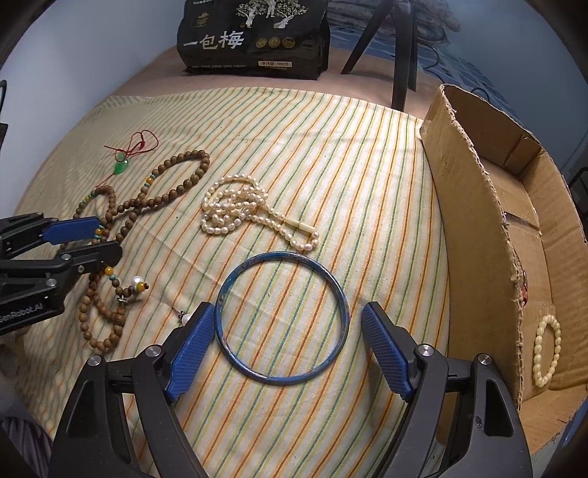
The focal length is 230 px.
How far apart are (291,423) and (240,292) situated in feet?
0.25

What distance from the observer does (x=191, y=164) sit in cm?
16.4

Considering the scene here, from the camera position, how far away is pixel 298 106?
197 mm

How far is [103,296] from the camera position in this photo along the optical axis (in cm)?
11.6

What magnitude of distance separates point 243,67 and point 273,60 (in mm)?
48

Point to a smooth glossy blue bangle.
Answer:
[281,377]

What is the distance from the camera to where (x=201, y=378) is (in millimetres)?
97

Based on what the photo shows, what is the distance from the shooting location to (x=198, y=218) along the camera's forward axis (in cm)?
14.0

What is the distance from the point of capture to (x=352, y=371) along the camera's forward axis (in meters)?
0.10

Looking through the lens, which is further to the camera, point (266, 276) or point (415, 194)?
point (415, 194)

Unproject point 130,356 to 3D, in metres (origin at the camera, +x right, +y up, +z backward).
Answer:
(-0.097, -0.068, -0.100)

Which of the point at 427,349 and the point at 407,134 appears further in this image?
the point at 407,134

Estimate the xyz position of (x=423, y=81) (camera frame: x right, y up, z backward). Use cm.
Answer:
(24.5, 29.9, -27.7)

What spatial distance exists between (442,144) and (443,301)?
0.11 m

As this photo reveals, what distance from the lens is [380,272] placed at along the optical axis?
121mm

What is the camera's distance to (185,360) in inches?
2.83

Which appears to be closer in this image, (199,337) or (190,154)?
(199,337)

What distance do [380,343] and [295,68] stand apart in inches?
12.31
